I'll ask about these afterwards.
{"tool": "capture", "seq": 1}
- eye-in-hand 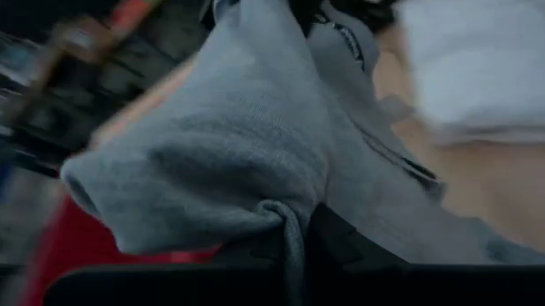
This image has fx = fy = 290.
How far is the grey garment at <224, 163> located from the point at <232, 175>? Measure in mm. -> 4
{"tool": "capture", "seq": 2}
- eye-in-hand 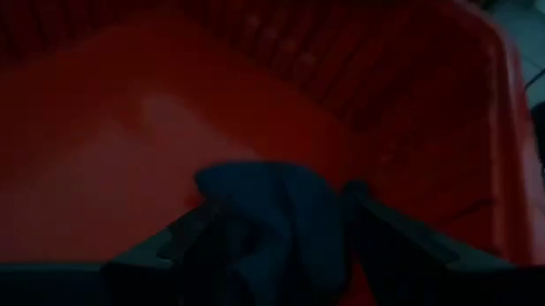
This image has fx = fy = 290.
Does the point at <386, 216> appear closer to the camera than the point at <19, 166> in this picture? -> yes
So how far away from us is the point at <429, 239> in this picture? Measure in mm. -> 69
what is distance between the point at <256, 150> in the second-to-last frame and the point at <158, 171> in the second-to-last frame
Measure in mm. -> 30
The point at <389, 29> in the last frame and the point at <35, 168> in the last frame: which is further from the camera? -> point at <389, 29> in the last frame
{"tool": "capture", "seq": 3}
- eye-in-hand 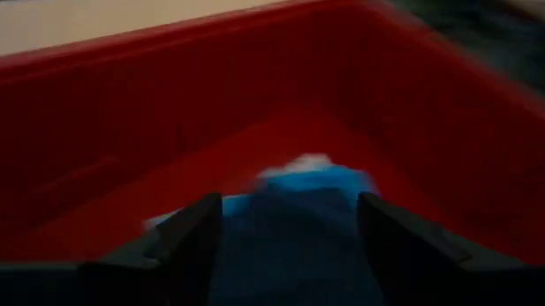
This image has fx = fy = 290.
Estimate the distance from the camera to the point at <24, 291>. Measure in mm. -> 34
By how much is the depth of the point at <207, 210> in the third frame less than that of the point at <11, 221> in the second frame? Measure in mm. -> 129
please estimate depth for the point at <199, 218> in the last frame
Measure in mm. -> 80
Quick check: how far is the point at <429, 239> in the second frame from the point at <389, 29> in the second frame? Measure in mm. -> 295
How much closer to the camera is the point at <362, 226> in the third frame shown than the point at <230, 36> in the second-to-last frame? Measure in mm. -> 300
